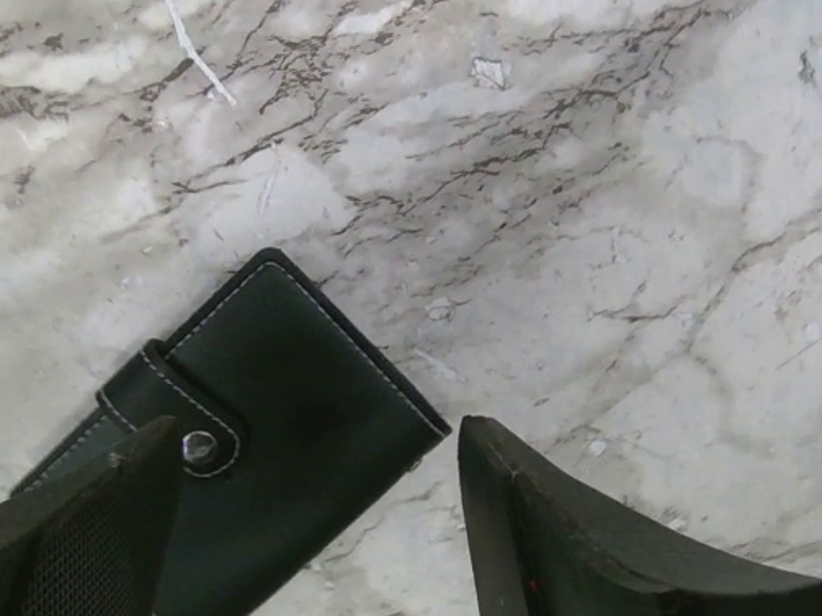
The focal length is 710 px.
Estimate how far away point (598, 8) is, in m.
0.198
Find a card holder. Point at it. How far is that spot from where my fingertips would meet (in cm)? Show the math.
Where the fingertips would meet: pixel (320, 432), depth ≈ 14.9 cm
Card holder: pixel (306, 424), depth ≈ 19.7 cm
Ahead = object depth - fingertip depth = 19.7 - 14.9 = 4.8 cm
Right of the fingertips ≈ -0.6 cm
Down from the fingertips ≈ 0.4 cm
Distance = sqrt(ahead^2 + right^2 + down^2) = sqrt(4.8^2 + (-0.6)^2 + 0.4^2) = 4.9 cm
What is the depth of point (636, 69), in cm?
20.4
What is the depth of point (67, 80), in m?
0.183
